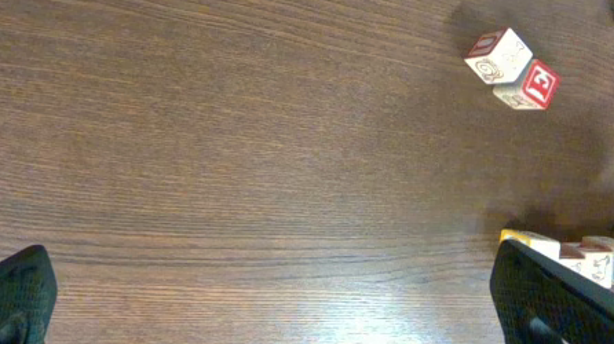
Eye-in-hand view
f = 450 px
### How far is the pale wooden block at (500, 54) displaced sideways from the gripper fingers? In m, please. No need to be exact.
Roughly 0.17 m right for the pale wooden block at (500, 54).

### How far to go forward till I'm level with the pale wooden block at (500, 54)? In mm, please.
Close to 251 mm.

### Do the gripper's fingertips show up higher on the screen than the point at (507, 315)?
Yes.

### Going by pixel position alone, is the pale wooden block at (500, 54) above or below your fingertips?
The pale wooden block at (500, 54) appears above the fingertips in the image.

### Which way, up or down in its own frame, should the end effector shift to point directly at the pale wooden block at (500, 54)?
For pointing at the pale wooden block at (500, 54), the required vertical shift in gripper coordinates is down.

